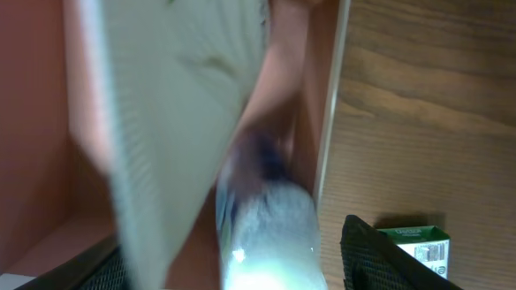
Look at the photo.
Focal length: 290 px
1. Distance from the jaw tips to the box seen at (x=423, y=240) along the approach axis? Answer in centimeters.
Looks like 10.4cm.
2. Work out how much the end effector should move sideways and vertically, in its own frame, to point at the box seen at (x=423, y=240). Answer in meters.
Go 0.143m to the right and 0.105m down.
